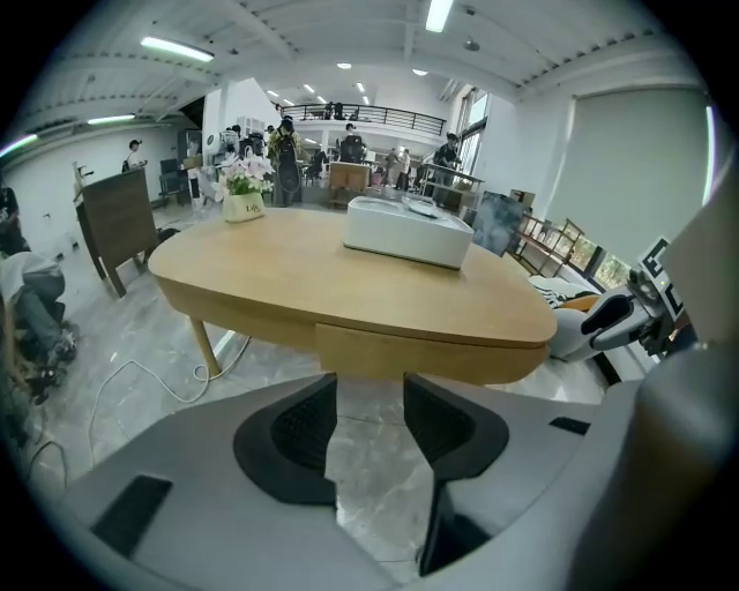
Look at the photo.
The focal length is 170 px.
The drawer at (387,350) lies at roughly 8.4 inches from the camera.
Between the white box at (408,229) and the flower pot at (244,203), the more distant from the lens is the flower pot.
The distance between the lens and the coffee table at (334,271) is 10.8 inches.
